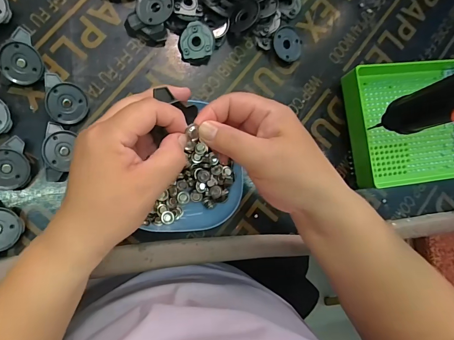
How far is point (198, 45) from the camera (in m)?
0.358
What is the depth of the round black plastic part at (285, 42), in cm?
38.0
